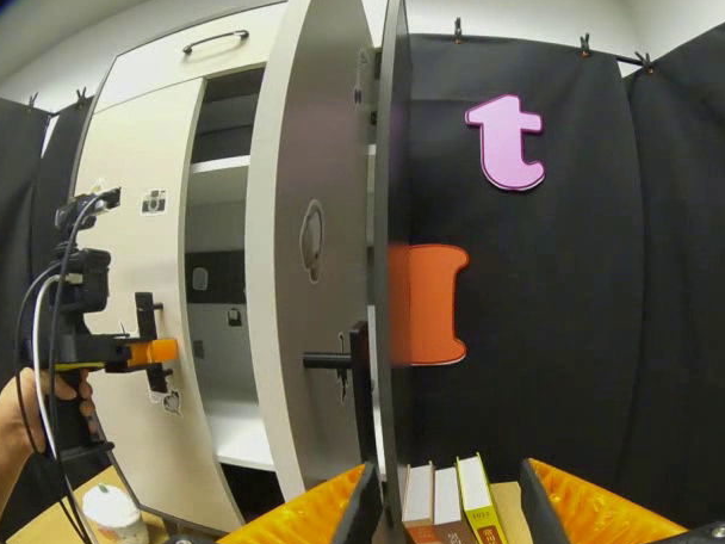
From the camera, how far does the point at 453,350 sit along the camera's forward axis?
1.717 ft

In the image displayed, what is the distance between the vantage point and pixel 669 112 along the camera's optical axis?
1.612 ft

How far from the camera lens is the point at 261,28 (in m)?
0.362

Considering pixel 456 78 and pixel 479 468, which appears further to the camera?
pixel 456 78

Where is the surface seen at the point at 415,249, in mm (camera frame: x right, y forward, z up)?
(73, 526, 35)

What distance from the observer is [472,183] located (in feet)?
1.773

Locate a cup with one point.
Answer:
[113, 515]

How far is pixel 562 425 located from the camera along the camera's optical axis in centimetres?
51.2

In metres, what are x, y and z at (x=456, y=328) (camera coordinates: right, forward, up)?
(0.133, 0.531, -0.093)

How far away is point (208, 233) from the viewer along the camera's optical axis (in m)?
0.546

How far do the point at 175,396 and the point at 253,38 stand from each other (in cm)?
45.3

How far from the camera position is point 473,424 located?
1.732 ft

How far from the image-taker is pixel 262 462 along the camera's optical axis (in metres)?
0.342

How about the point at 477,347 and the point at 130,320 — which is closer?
the point at 130,320

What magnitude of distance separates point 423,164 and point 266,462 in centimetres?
49.1

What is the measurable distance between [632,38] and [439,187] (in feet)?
4.562

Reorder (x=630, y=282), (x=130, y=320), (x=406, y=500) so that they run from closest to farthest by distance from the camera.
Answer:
1. (x=406, y=500)
2. (x=130, y=320)
3. (x=630, y=282)

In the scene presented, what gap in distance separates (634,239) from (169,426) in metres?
0.730
